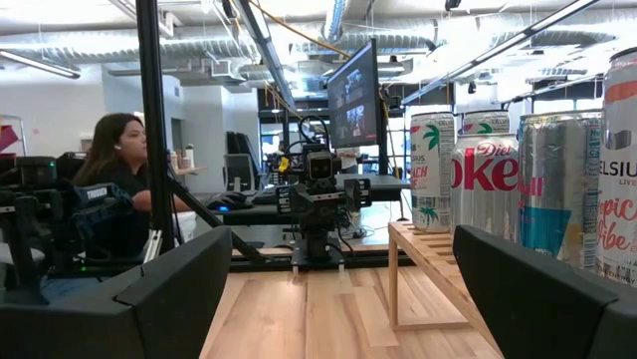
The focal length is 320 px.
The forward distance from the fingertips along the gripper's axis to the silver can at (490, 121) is 31.7 centimeters.
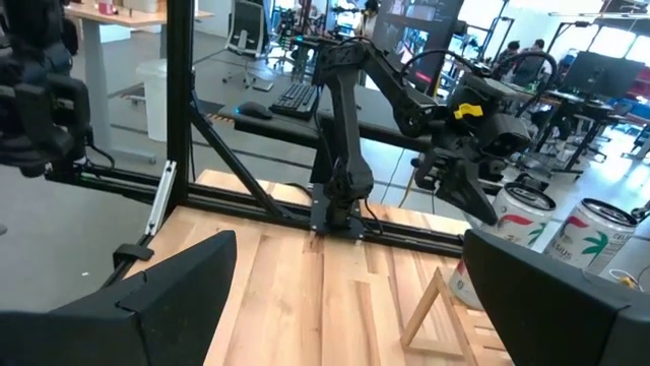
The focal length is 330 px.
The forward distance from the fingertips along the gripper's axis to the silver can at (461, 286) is 26.2 centimeters.
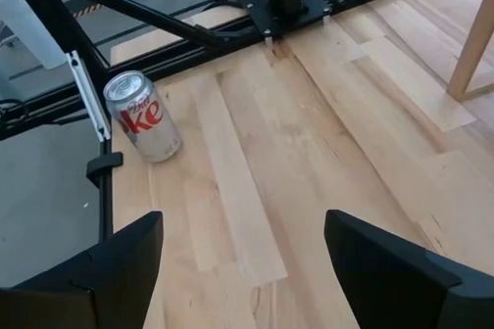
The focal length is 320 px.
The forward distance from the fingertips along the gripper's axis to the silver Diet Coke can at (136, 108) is 29.0 centimeters.
